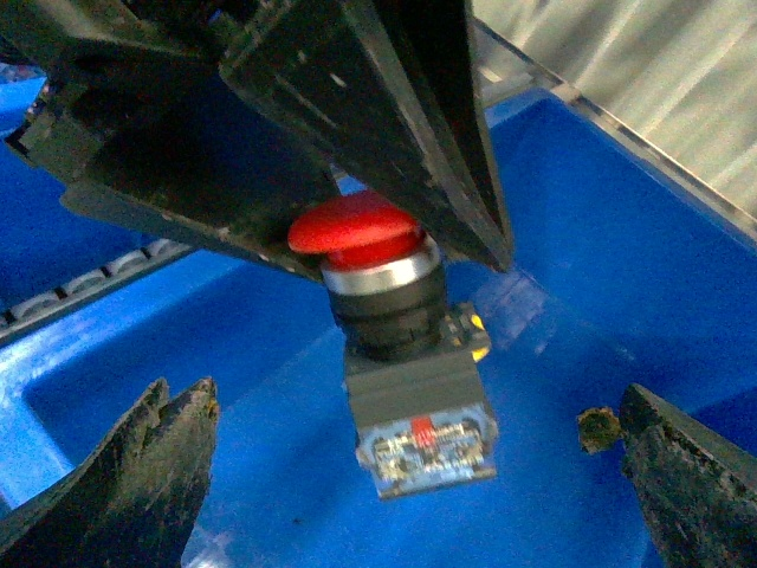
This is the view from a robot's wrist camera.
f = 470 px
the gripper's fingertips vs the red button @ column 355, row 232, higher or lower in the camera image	Lower.
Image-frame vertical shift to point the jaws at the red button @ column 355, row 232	Up.
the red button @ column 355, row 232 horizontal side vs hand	Left.
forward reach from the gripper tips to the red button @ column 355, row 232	1.2 centimeters.
